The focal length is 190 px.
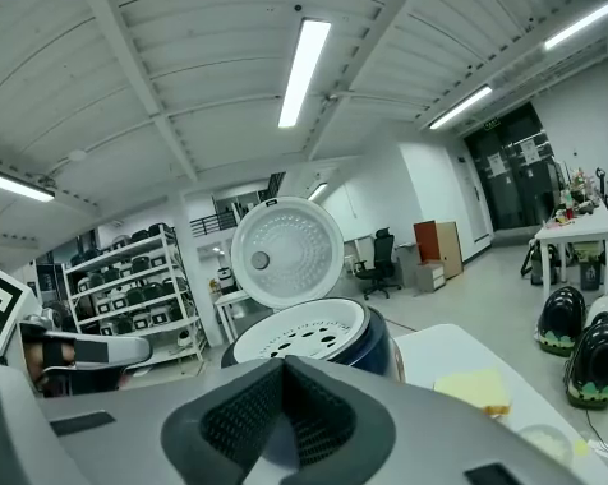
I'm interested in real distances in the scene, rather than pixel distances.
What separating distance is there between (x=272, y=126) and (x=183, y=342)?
3.317m

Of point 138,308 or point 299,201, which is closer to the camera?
point 299,201

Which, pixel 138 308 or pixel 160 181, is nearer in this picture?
pixel 138 308

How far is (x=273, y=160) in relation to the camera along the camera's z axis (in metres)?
3.301

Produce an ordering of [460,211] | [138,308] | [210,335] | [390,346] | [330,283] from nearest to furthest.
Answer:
1. [390,346]
2. [330,283]
3. [138,308]
4. [210,335]
5. [460,211]

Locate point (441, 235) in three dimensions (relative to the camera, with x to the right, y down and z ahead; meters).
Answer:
(2.129, -0.141, 2.703)

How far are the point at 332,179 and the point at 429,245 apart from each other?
9.397 feet

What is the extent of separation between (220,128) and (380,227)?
327.0 cm

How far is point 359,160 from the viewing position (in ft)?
12.648

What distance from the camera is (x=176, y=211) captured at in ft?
8.983

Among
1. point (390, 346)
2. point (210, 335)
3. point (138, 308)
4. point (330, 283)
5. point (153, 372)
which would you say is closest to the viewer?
point (390, 346)

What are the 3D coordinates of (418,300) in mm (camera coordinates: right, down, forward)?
(1551, 751, 2349)

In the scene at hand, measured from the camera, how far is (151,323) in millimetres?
2159

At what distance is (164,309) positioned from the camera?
2254 millimetres

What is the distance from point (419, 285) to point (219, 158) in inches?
144.98

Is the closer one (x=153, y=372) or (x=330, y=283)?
(x=330, y=283)

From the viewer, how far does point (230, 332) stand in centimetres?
223.8

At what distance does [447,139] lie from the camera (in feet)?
11.054

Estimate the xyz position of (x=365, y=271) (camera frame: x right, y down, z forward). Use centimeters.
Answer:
(108.1, 48.8, 327.1)

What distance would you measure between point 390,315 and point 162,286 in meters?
3.073

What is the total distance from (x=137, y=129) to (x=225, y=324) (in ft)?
8.452

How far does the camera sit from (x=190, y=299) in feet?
8.573

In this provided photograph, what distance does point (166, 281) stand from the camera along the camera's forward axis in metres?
2.299
